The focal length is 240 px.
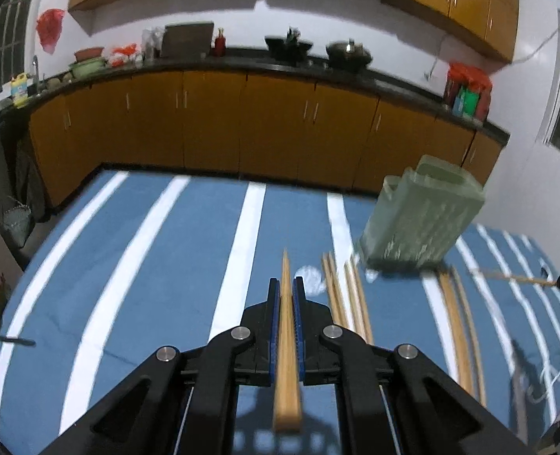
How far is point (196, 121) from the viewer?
51.55 inches

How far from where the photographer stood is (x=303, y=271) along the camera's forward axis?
28.7cm

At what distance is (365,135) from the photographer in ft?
4.380

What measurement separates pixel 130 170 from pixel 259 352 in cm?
191.8

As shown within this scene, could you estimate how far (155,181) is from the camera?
14.91 inches

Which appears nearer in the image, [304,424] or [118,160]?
[304,424]

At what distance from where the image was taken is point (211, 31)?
131.5 cm

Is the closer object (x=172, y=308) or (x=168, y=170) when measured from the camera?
(x=172, y=308)

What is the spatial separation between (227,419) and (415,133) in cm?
165.1

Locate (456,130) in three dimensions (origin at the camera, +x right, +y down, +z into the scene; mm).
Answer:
(1188, -657, 1217)

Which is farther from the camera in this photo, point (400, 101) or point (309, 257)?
point (400, 101)

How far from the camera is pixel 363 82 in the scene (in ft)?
3.777

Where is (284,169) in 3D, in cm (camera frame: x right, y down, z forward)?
(2.8, -37.4, 152.6)

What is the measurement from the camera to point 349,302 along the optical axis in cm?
26.1

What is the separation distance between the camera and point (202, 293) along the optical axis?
24.2cm

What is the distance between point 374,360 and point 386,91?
1.475m

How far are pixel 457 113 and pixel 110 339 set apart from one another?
7.141 feet

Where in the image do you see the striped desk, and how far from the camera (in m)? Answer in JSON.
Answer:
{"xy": [138, 268], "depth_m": 0.249}
